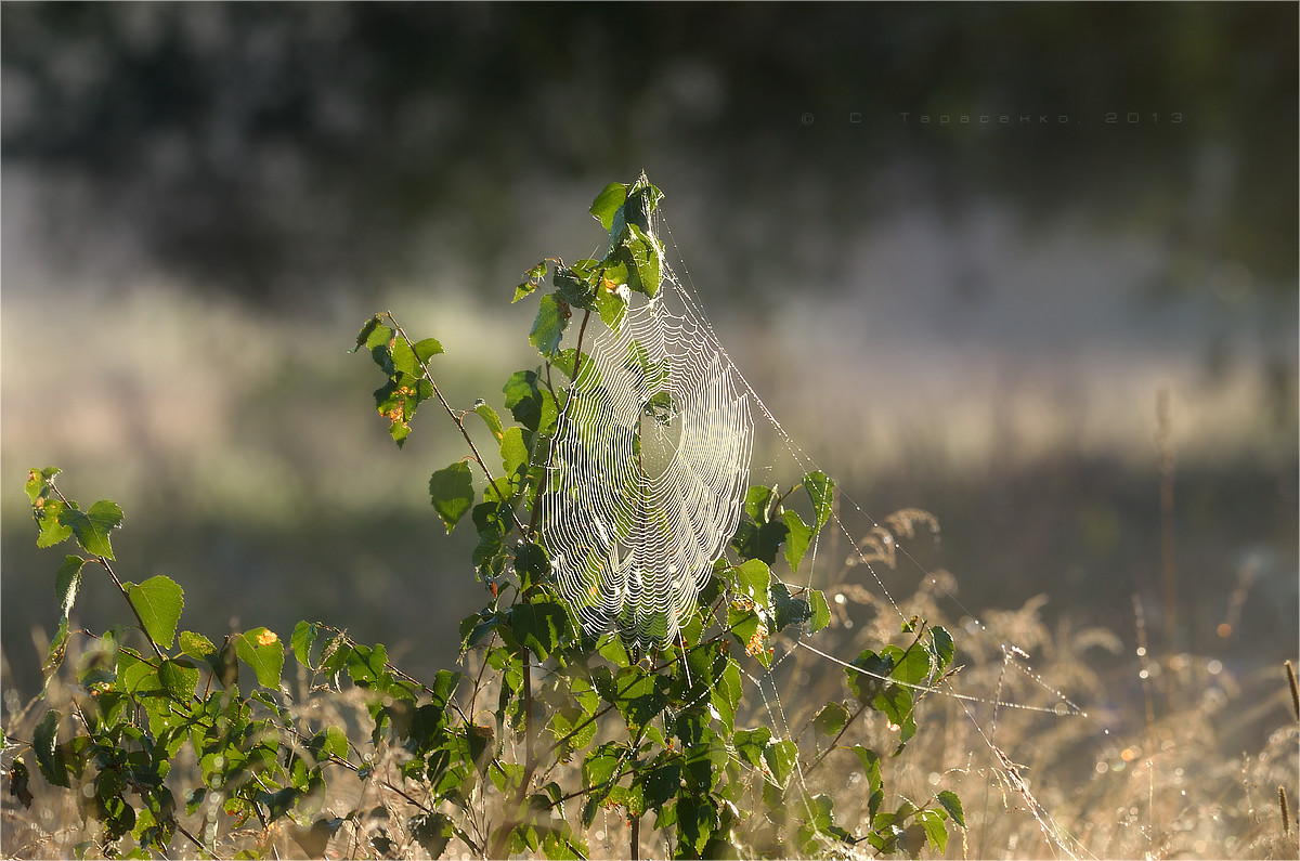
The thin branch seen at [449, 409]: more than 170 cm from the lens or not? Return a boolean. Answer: false
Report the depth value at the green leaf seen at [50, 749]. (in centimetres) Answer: 88.0 cm
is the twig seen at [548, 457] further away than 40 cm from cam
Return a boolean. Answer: true
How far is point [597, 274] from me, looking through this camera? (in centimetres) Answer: 88.0 cm
